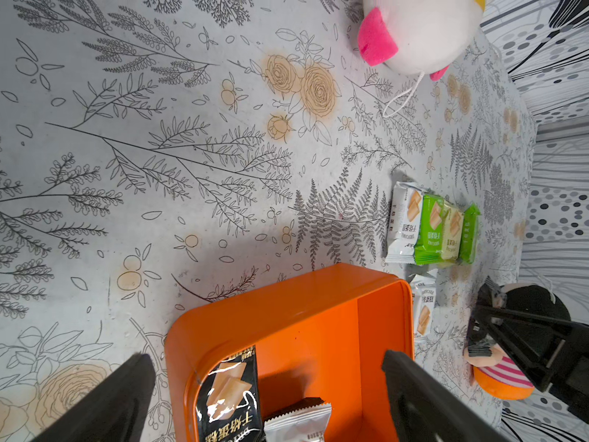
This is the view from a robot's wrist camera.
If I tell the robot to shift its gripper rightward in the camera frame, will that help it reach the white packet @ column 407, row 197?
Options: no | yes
yes
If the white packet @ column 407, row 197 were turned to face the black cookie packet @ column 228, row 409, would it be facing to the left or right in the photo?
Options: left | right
left
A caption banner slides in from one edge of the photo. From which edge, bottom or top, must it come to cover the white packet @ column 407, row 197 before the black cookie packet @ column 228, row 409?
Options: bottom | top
top
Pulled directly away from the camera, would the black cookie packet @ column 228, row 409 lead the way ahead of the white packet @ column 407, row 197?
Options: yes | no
no
